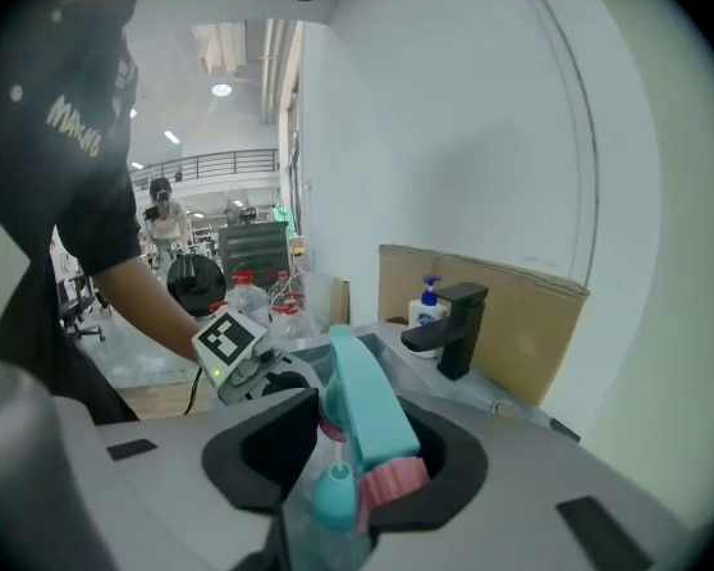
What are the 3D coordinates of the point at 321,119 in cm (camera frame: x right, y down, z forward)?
(-24.7, -123.2, 117.0)

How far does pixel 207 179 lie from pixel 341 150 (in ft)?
18.03

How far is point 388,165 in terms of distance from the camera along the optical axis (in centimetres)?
60.9

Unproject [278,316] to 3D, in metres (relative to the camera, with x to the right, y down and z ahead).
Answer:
(-0.405, 0.161, 0.941)

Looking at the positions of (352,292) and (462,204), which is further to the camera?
(352,292)

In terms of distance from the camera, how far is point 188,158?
3.62m

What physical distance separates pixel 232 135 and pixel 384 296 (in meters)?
6.45

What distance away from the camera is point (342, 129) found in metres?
0.90

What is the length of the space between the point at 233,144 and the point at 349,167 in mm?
5748

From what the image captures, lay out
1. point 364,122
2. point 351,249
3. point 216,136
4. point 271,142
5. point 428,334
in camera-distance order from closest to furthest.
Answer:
1. point 428,334
2. point 364,122
3. point 351,249
4. point 216,136
5. point 271,142

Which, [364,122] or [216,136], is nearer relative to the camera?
[364,122]

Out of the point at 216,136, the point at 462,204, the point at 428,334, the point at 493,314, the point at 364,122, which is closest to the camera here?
the point at 428,334

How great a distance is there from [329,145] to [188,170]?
5552 mm

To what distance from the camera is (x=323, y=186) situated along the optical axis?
1.35 meters

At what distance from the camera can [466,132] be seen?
1.085ft

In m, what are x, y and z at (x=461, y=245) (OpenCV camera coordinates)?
(0.240, -0.093, 0.414)

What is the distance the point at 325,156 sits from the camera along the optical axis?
1.20 m

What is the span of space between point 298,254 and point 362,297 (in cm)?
147.6

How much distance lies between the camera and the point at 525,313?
27.2 cm

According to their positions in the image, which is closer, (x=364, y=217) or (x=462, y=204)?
(x=462, y=204)

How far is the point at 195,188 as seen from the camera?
156.17 inches

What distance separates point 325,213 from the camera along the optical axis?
1.38 meters

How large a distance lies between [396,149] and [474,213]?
0.36 m
